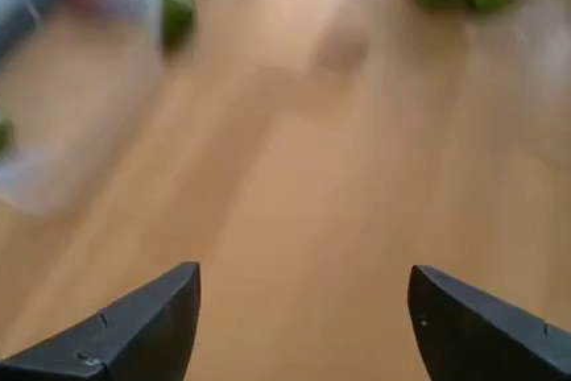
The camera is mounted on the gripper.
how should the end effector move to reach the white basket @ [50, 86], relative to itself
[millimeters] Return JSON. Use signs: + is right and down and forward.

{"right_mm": -188, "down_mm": -32, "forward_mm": 278}

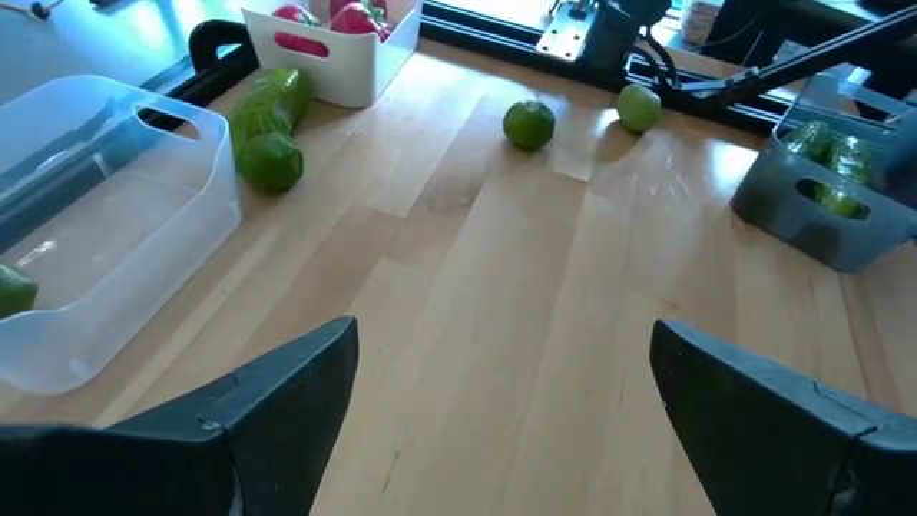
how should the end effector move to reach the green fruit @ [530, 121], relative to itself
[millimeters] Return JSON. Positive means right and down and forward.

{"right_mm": 55, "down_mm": -31, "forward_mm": 380}

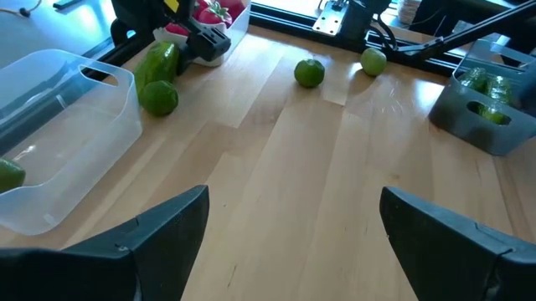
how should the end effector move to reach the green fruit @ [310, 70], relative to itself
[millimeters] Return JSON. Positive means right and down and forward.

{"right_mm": 55, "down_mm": -31, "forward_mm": 381}

